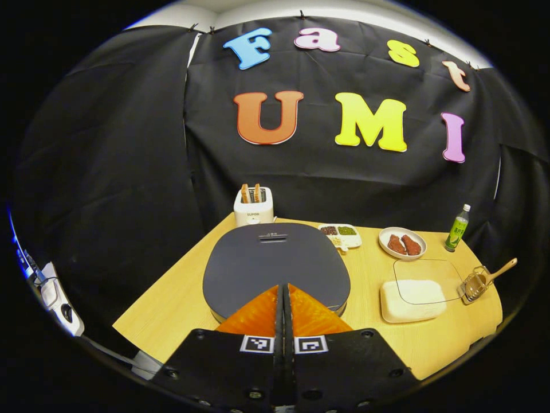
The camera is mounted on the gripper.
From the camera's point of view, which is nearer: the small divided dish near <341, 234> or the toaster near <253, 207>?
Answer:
the toaster
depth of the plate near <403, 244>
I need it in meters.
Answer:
0.553 meters
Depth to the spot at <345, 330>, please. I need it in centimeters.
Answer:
7.3 centimeters
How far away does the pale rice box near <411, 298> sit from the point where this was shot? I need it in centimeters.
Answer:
27.1 centimeters
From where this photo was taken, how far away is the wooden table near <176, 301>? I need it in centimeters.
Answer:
34.7 centimeters
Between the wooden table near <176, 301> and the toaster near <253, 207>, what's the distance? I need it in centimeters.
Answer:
37.7 centimeters
